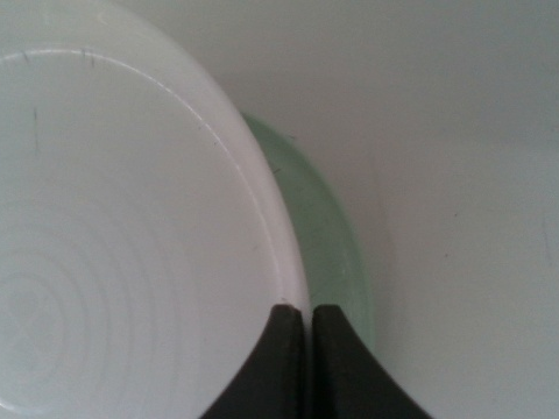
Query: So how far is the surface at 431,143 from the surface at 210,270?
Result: They're about 10.6 centimetres apart.
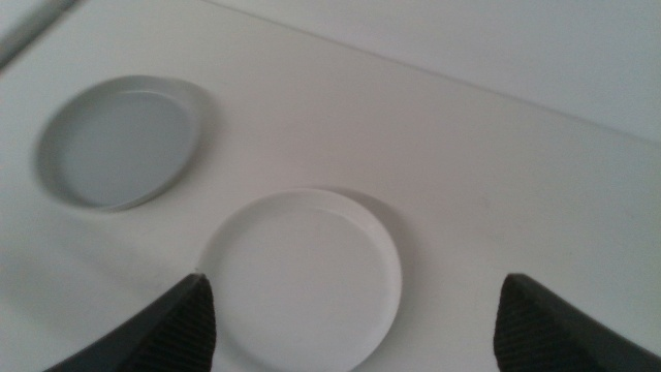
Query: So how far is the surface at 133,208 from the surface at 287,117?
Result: They're about 19.0 centimetres apart.
